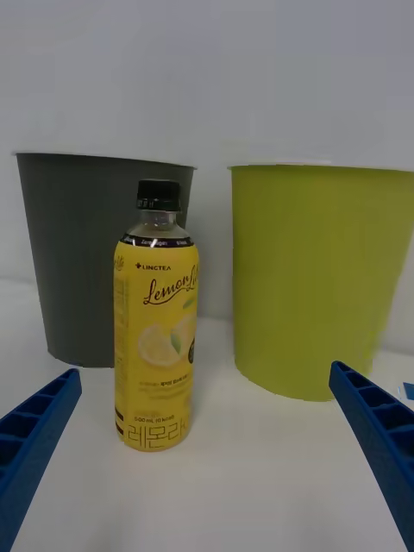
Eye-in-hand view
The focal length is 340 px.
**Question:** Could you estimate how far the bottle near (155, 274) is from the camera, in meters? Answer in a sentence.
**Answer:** From the lens, the bottle near (155, 274) is about 0.226 m away.

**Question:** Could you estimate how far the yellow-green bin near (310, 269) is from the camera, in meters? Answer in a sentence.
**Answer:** From the lens, the yellow-green bin near (310, 269) is about 0.305 m away.

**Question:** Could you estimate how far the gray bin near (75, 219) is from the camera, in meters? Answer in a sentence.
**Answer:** From the lens, the gray bin near (75, 219) is about 0.329 m away.

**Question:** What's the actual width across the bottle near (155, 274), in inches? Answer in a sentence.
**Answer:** Measured across, the bottle near (155, 274) comes to 2.4 in.

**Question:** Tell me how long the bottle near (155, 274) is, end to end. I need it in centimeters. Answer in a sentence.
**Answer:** At its longest, the bottle near (155, 274) measures roughly 20.4 cm.

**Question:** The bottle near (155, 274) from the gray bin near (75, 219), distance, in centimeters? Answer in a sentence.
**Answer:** A string stretched from the bottle near (155, 274) to the gray bin near (75, 219) would measure 15.0 cm.

